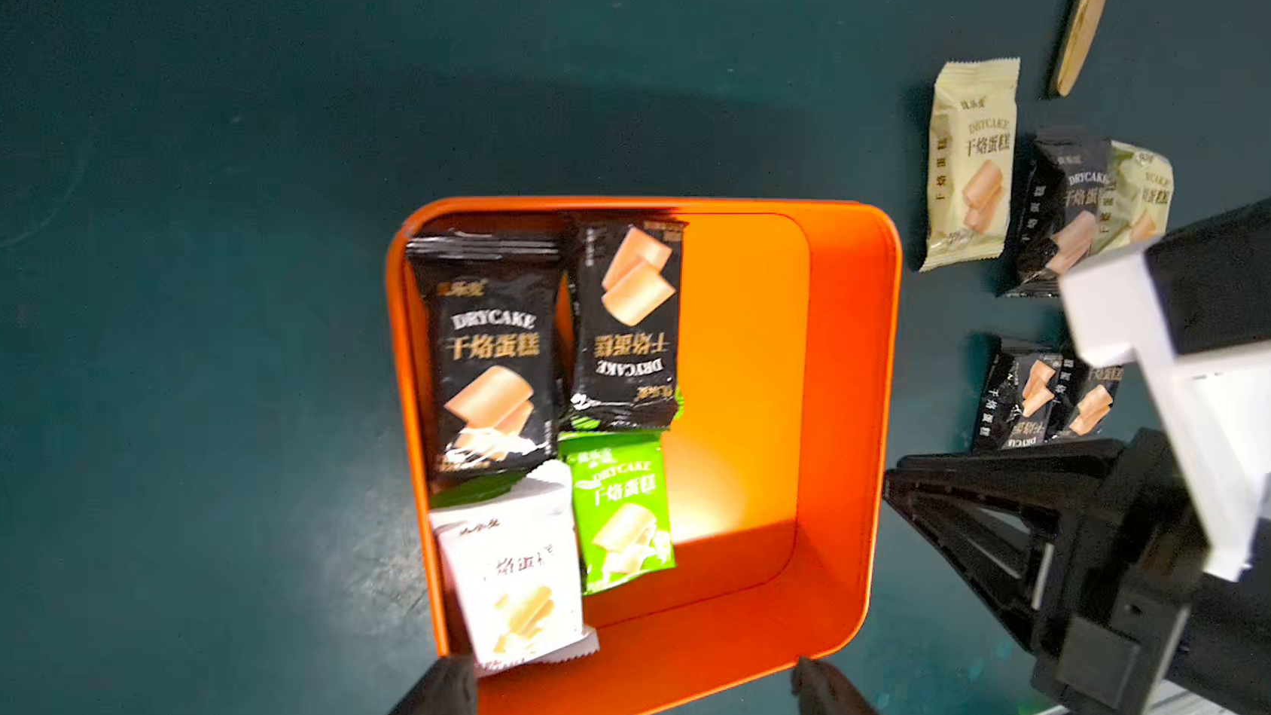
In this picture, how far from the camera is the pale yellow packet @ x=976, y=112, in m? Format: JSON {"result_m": 0.24}
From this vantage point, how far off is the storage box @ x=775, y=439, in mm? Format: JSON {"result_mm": 258}
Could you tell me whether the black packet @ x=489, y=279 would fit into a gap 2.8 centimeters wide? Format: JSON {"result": false}
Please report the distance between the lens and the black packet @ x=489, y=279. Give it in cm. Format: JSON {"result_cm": 17}
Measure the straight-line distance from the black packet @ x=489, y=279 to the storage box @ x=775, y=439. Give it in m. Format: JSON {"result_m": 0.16}
